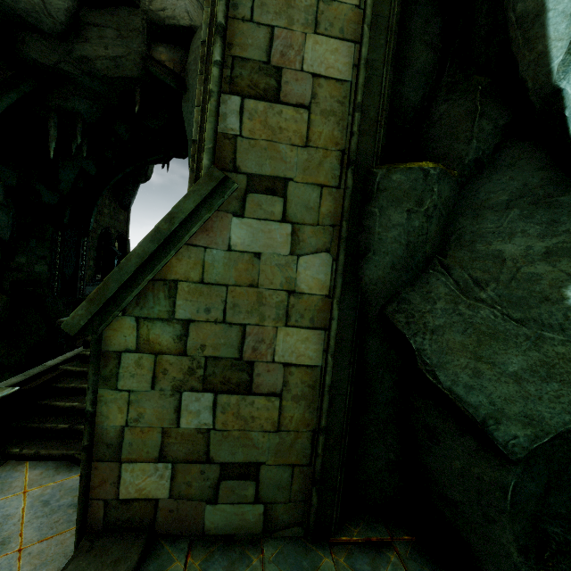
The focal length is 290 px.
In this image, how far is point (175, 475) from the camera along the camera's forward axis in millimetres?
3217

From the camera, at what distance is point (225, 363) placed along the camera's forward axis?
3227mm

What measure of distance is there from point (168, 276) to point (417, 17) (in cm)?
475

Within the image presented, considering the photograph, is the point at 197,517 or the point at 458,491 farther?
the point at 197,517

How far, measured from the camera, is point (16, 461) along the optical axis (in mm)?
5109

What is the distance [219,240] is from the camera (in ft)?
10.4

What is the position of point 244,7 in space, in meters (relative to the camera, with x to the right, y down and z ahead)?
(-0.45, -2.99, 3.07)

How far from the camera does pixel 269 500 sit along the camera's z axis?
3.37 metres

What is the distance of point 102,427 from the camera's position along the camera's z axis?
122 inches

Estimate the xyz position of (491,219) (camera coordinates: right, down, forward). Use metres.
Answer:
(2.19, -0.71, 3.04)

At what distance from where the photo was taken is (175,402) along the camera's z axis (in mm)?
3180

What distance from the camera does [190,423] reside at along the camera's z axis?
3211 millimetres

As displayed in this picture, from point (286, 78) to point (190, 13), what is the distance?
13.7m

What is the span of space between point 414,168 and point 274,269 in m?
1.85

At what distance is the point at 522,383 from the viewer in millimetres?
2490

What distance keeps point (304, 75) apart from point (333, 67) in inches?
13.6

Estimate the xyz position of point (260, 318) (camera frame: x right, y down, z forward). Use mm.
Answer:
(-289, 371, 3250)

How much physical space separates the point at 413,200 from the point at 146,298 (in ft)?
10.0

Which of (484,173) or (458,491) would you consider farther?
(484,173)

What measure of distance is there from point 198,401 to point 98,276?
34877 mm
